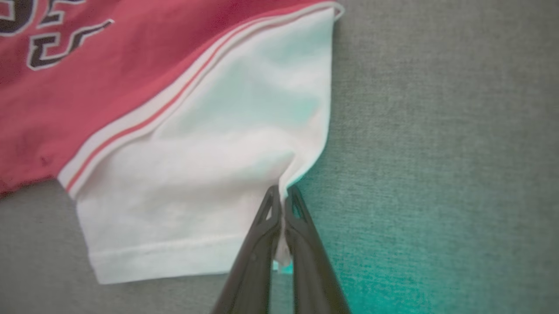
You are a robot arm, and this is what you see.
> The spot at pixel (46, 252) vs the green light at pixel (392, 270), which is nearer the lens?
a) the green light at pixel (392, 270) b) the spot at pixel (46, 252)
a
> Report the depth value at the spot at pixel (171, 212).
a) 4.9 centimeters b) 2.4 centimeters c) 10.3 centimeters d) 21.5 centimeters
c
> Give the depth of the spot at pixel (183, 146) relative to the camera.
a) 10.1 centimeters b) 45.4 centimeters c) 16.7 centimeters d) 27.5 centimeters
a
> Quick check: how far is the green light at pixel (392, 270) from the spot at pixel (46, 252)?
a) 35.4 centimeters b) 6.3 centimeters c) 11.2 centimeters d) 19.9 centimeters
d
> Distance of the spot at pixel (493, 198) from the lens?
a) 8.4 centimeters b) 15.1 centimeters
a
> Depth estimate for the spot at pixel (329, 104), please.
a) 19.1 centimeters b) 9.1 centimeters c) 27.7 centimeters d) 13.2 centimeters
b
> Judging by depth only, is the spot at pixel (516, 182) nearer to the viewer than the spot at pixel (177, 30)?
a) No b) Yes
b
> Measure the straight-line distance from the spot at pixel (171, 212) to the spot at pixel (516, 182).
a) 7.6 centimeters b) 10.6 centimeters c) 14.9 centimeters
c
